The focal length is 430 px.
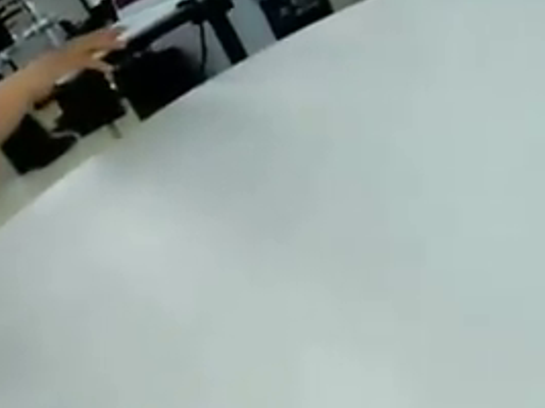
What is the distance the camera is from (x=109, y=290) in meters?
0.246

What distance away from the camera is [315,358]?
0.167m

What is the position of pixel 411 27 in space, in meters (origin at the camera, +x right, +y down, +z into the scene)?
(0.195, -0.234, 0.519)

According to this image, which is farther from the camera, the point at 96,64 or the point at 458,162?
the point at 96,64

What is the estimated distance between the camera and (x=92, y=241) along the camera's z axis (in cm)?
30.5

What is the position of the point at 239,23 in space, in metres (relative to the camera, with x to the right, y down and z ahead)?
(-0.099, -0.858, 1.931)

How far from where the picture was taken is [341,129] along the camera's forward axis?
0.326m

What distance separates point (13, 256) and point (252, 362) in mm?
282

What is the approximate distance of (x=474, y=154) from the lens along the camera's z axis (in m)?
0.253

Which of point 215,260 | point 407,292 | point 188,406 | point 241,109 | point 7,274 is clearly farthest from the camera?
point 241,109

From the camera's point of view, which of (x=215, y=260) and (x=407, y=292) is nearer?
(x=407, y=292)

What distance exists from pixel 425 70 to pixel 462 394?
324mm

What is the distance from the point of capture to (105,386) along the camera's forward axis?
0.181m

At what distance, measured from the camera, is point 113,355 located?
19.7 centimetres

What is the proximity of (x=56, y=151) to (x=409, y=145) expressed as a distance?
3.602 metres

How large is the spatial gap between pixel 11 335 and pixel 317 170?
0.769ft

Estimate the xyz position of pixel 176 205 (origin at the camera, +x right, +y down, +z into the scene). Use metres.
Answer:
(-0.069, 0.001, 0.308)

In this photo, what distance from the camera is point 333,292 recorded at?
0.637 ft

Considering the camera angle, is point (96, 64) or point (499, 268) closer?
point (499, 268)

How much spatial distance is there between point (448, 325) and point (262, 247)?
111 mm

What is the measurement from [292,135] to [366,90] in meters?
0.093

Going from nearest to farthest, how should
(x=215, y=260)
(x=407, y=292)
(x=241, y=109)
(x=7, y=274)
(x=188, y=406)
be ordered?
1. (x=188, y=406)
2. (x=407, y=292)
3. (x=215, y=260)
4. (x=7, y=274)
5. (x=241, y=109)

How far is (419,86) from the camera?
35.6 centimetres
